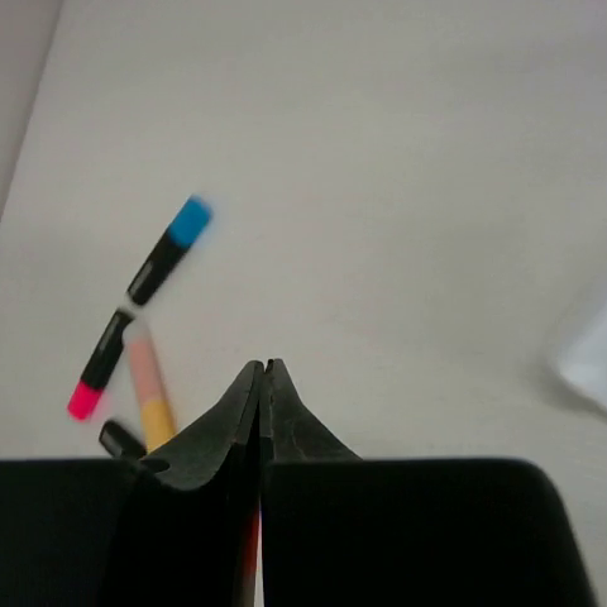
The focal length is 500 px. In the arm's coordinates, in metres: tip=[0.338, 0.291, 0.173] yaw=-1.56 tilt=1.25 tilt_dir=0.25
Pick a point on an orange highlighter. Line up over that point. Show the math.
Orange highlighter: at (153, 407)
Spot straight below the gripper: (436, 408)
Offset right in the picture ≈ -0.210 m
Offset up in the picture ≈ 0.012 m
Picture right, in the arm's axes = (cos(yaw), sin(yaw)) = (cos(-1.56), sin(-1.56)) = (0.011, -1.000)
Picture up, in the arm's axes = (-sin(yaw), cos(yaw)) = (1.000, 0.011)
Move = offset right × picture right + offset up × picture up = -0.210 × (0.011, -1.000) + 0.012 × (1.000, 0.011) = (0.010, 0.210) m
Goal = tip + move = (0.338, 0.291) + (0.010, 0.210) = (0.348, 0.501) m
Distance to move = √(0.010² + 0.210²) = 0.210 m
Lined up before moving (within 0.02 m)? 0.210 ≥ 0.02, so no
